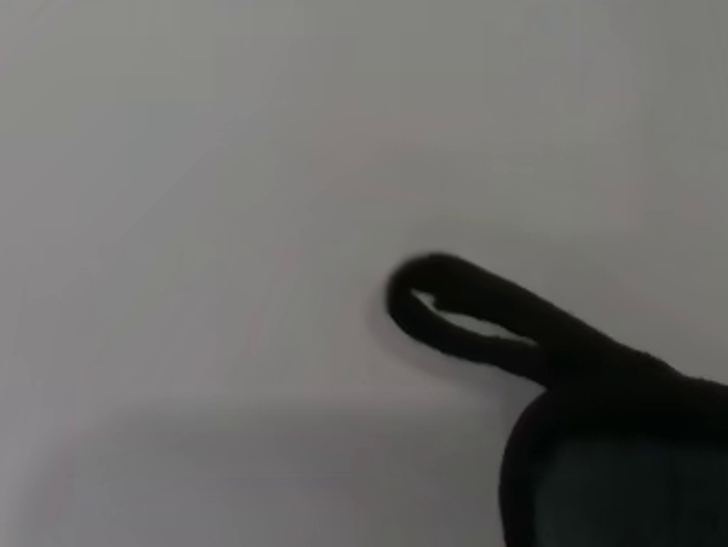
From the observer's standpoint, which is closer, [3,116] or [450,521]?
[450,521]

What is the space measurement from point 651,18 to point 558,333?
0.068 meters

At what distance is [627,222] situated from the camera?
248 mm

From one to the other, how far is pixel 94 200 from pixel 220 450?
0.180 ft

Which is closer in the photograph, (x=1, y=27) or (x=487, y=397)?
(x=487, y=397)

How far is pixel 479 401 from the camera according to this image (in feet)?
0.787

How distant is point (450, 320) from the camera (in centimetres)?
24.6

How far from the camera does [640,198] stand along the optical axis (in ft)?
0.817

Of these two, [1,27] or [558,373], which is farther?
[1,27]

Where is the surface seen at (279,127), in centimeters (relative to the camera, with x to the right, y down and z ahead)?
(-1.6, -2.8, 26.1)

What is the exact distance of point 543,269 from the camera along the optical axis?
0.247 meters

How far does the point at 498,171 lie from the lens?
0.254 m

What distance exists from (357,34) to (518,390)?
3.11 inches

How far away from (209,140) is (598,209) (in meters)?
0.076

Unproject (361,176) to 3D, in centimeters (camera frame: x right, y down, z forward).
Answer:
(0.0, -1.9, 25.6)

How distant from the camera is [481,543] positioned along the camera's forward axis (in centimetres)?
23.2

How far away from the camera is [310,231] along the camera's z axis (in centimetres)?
25.4

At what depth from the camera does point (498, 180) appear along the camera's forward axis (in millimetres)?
253

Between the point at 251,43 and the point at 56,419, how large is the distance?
81 mm

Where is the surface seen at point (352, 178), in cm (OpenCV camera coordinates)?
(-0.2, -1.8, 25.6)

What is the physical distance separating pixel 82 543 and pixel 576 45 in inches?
5.08
